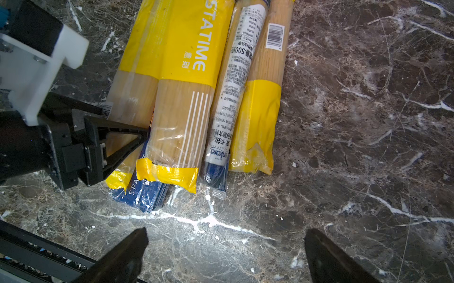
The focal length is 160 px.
Reading this photo left to right like a line of text, which comes first, the white-labelled pack at <230, 85> or the dark-blue pack at <145, 196>?
a) the dark-blue pack
b) the white-labelled pack
a) the dark-blue pack

Should a person facing the camera turn right to look at the dark-blue pack at <145, 196>?
a) no
b) yes
b) yes

Which way does the yellow Pastatime pack at <181, 73> slide in the picture if it's pulled toward the yellow-wrapped pack at <260, 110>, right or left?
a) right
b) left
a) right

